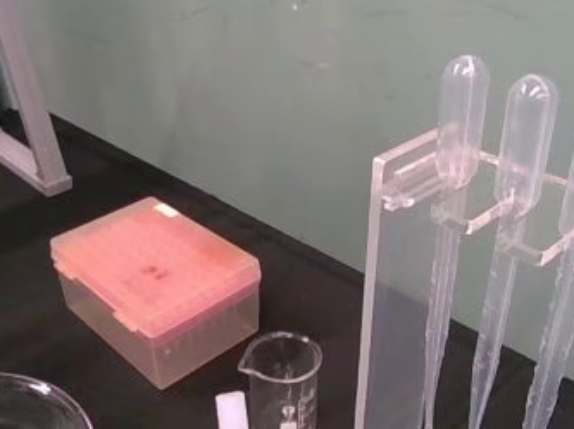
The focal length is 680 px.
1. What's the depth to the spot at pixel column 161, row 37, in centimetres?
102.8 centimeters.
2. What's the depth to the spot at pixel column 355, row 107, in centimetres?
80.0 centimeters.
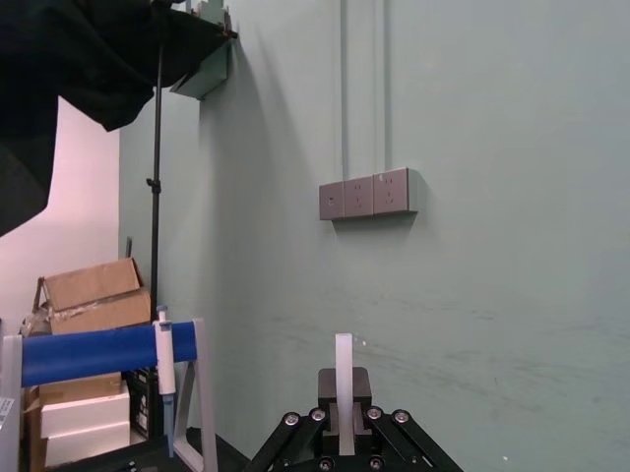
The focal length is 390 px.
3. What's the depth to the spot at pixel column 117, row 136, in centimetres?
246.9 centimeters.
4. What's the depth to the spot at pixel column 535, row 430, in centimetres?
61.2 centimeters.
